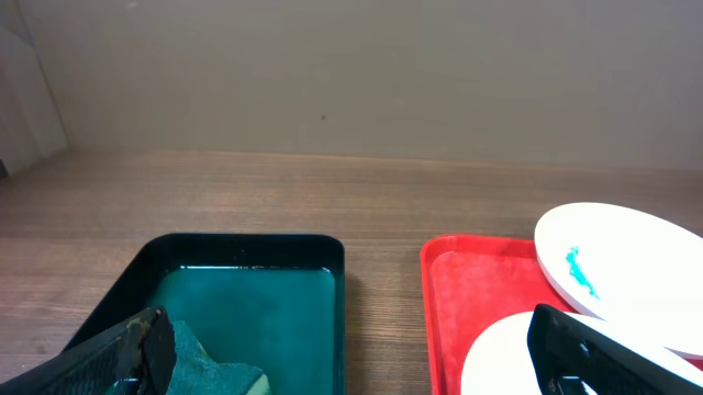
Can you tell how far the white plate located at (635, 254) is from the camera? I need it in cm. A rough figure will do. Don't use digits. thirty-eight centimetres
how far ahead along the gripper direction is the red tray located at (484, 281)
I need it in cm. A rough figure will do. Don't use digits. twenty-one centimetres
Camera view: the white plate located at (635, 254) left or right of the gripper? right
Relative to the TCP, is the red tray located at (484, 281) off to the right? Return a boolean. true
